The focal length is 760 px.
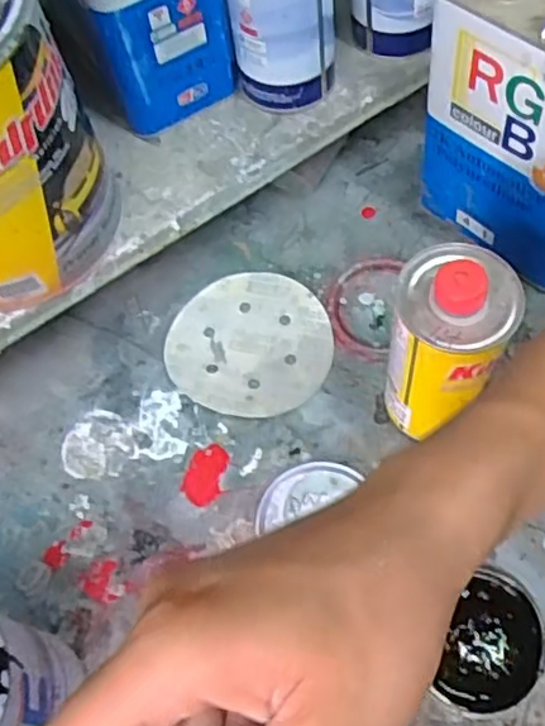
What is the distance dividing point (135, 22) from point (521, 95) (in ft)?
0.934

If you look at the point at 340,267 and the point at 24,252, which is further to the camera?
the point at 340,267

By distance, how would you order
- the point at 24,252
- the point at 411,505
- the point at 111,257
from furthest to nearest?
1. the point at 111,257
2. the point at 24,252
3. the point at 411,505

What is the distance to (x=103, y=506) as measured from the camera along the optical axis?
62.2cm

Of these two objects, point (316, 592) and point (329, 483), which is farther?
point (329, 483)

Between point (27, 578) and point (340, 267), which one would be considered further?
point (340, 267)

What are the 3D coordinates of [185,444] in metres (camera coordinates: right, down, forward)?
(-0.071, 0.067, 0.639)

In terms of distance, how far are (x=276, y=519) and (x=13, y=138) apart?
32.7 cm

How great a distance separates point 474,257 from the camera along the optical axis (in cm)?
50.7

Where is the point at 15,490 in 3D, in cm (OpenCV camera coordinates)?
(-20.6, 10.2, 63.6)

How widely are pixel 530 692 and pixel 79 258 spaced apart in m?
0.442

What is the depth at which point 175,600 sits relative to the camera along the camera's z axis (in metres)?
0.217

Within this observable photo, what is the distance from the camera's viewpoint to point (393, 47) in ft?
2.099

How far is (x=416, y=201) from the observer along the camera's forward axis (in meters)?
0.727

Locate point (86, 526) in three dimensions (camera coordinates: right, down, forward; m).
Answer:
(-0.144, 0.127, 0.615)

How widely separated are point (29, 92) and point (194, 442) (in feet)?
1.002

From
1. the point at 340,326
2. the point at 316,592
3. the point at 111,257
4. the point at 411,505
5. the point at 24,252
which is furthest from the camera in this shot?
the point at 340,326

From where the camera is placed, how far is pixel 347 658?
20.8 cm

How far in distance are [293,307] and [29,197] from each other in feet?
0.879

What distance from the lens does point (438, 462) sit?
0.815 feet

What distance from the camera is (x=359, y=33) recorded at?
645 millimetres

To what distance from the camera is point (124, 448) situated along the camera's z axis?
64.3 centimetres

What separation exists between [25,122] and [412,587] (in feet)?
1.195
